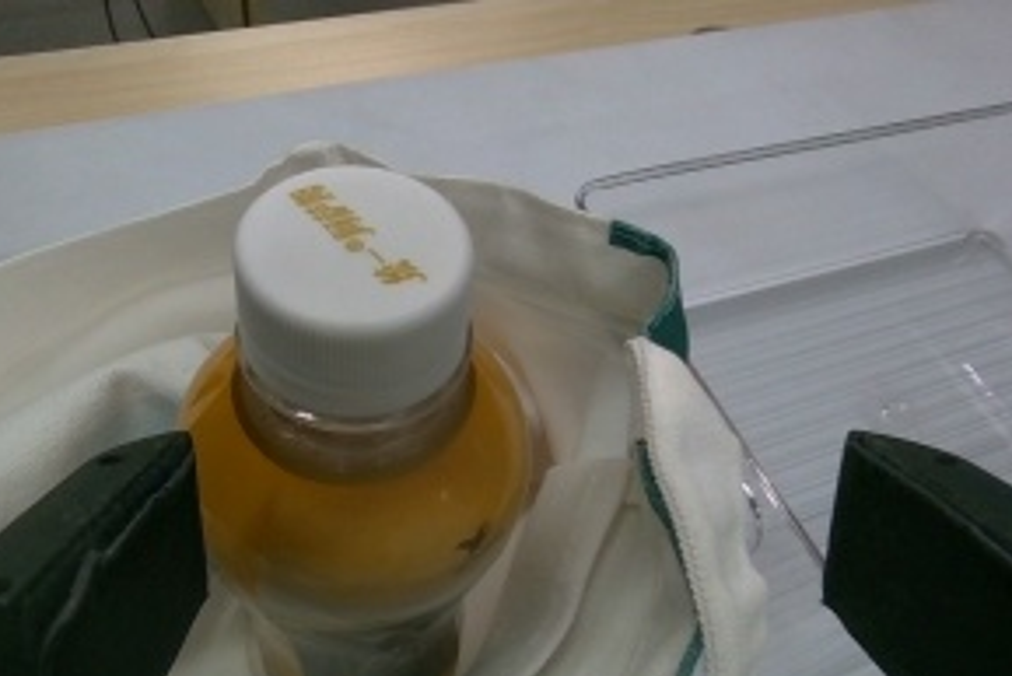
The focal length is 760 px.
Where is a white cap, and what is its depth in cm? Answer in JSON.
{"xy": [351, 236], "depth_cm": 9.2}
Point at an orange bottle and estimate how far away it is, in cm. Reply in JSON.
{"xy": [355, 422], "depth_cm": 9.8}
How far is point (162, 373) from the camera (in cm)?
16.8
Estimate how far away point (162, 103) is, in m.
0.401
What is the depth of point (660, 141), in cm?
38.3
